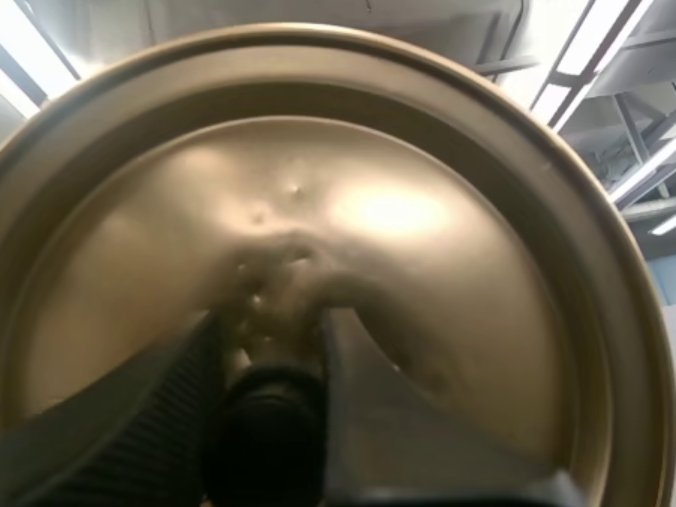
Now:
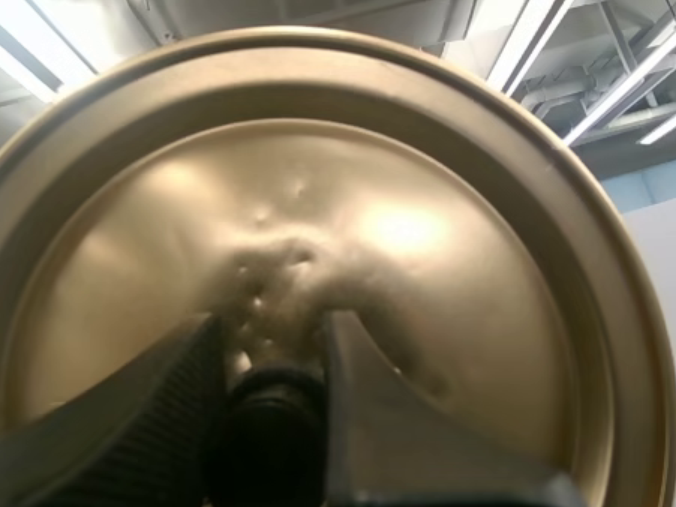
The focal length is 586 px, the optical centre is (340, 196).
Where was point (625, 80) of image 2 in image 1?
[638, 170]
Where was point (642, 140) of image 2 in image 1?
[653, 230]
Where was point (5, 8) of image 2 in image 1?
[41, 67]
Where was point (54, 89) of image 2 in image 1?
hidden
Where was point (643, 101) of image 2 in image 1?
[655, 191]
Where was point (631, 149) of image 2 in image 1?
[643, 238]
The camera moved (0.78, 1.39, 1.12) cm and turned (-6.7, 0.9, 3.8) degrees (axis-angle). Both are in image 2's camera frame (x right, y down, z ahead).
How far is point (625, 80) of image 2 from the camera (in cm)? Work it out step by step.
Same point in image 1: (638, 170)
Lens distortion: small
With the camera's turn undone = (638, 170) rotated by (6.7, -0.9, -3.8) degrees = (626, 82)
Shift in y = 82 − 80 = 2 px, too small to triangulate
Estimated depth ≈ 449.6 cm
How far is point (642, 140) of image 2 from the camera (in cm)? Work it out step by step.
Same point in image 1: (653, 230)
Lens distortion: small
With the camera's turn undone = (653, 230) rotated by (6.7, -0.9, -3.8) degrees = (641, 141)
Shift in x = 641 − 642 = -1 px, too small to triangulate
Estimated depth ≈ 593.6 cm
